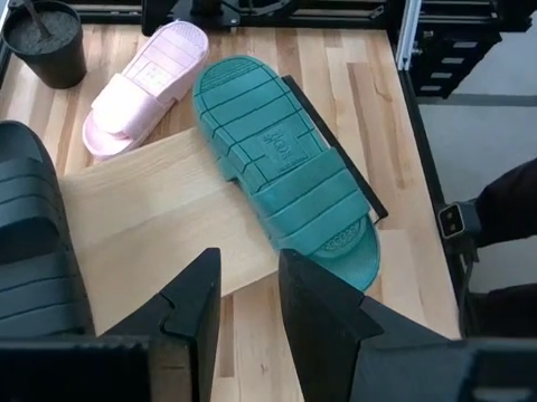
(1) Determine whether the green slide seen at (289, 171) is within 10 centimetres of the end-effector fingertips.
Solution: no
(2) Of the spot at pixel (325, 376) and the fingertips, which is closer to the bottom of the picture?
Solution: the spot at pixel (325, 376)
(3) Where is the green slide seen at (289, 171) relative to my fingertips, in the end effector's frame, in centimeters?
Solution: right: 5.3, down: 3.5, forward: 24.5
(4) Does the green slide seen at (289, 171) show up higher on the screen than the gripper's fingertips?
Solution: yes
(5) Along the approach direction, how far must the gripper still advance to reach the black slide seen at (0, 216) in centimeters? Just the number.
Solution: 17.7
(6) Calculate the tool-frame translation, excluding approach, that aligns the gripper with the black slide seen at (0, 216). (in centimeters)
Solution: left: 19.3, down: 5.5
